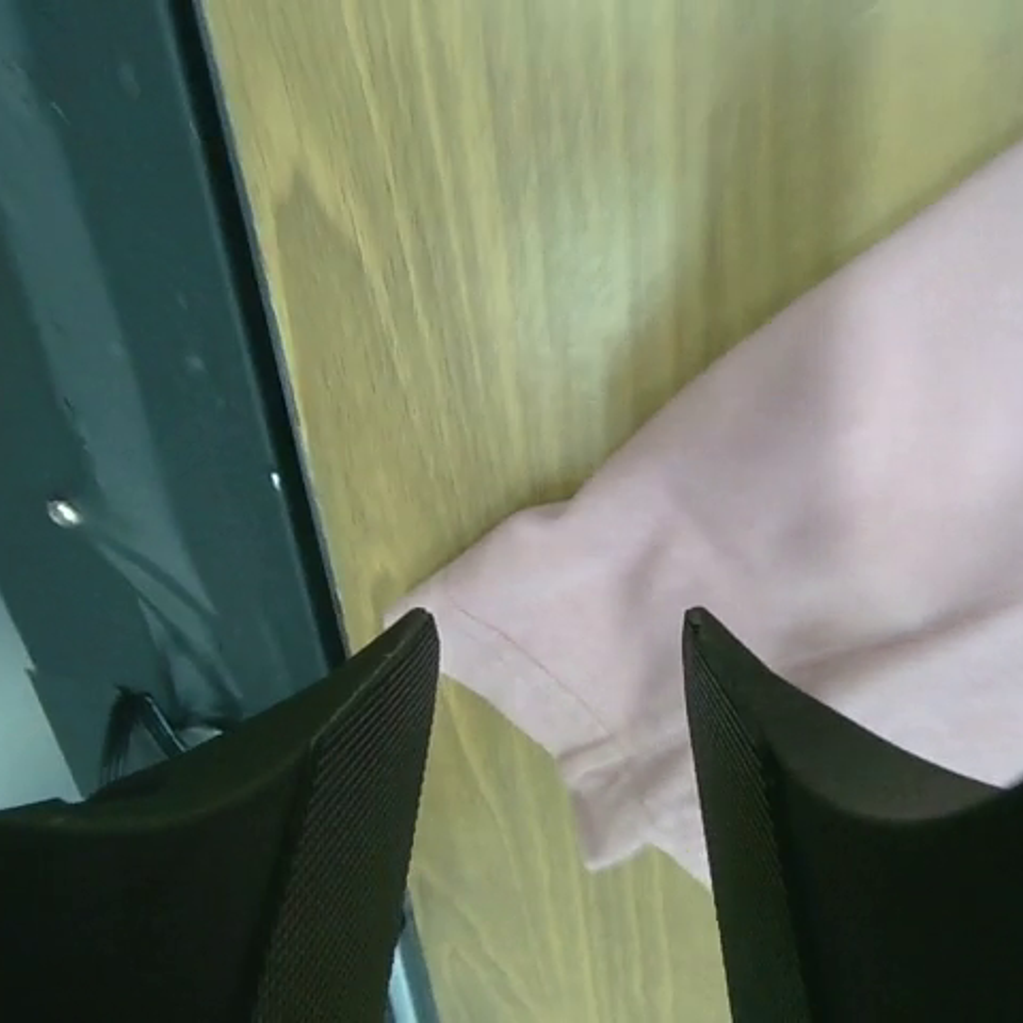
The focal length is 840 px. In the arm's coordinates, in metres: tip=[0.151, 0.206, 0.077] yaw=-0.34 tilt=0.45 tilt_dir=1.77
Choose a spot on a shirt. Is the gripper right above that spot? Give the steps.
Shirt: at (968, 469)
Where the gripper would land: (629, 473)
Error right in the image ≈ 0.076 m
Error up in the image ≈ 0.010 m
Image right, in the arm's axes = (cos(yaw), sin(yaw)) = (cos(-0.34), sin(-0.34)) = (0.943, -0.333)
Image up, in the arm's axes = (-sin(yaw), cos(yaw)) = (0.333, 0.943)
Move = error right * image right + error up * image up = 0.076 * (0.943, -0.333) + 0.010 * (0.333, 0.943) = (0.075, -0.016) m
Target = tip + move = (0.151, 0.206) + (0.075, -0.016) = (0.226, 0.190) m
Distance to move = sqrt(0.075^2 + (-0.016)^2) = 0.077 m
Lined up (within 0.02 m)? 0.077 >= 0.02, so no
